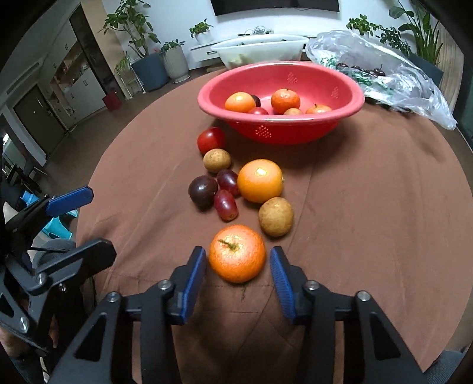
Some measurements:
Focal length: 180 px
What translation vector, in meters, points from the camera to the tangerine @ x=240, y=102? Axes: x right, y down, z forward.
(0.004, -0.122, 0.190)
